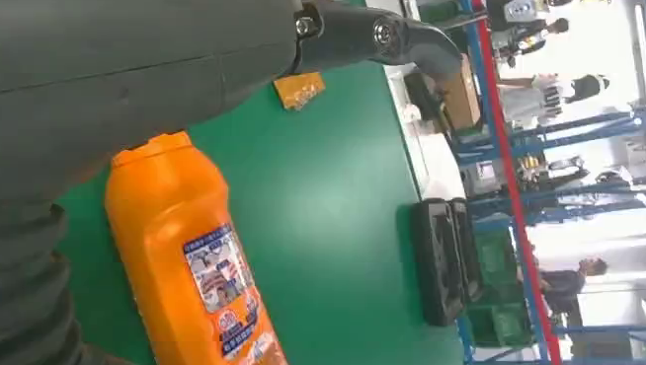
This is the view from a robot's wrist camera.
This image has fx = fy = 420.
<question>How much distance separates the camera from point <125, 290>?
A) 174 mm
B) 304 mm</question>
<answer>B)</answer>
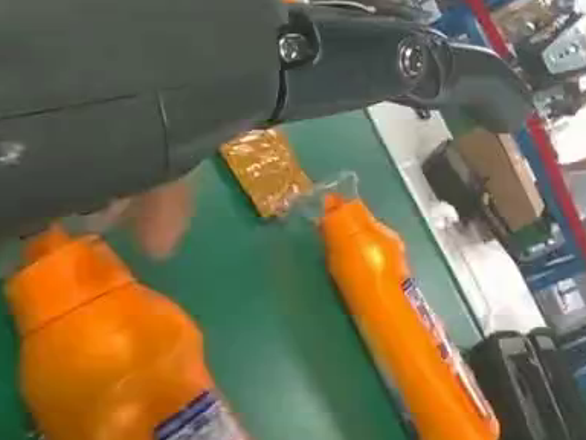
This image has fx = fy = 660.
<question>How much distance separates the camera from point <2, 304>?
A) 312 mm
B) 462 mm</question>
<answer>A)</answer>
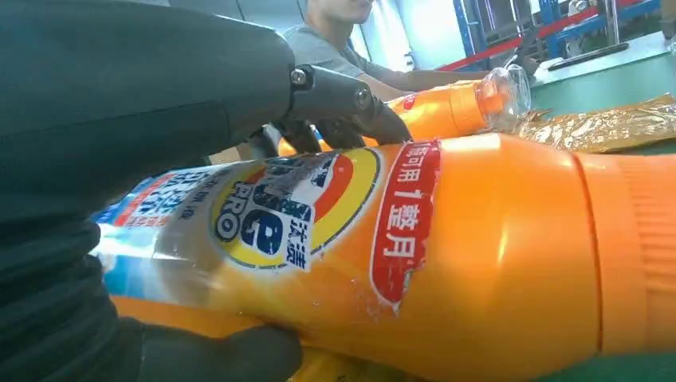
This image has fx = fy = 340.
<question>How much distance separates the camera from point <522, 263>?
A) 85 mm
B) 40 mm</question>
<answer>A)</answer>
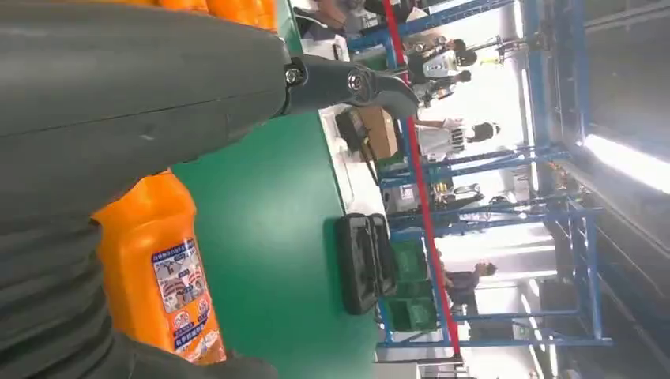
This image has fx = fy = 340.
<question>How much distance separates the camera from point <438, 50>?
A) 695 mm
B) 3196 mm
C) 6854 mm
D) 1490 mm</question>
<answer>B)</answer>
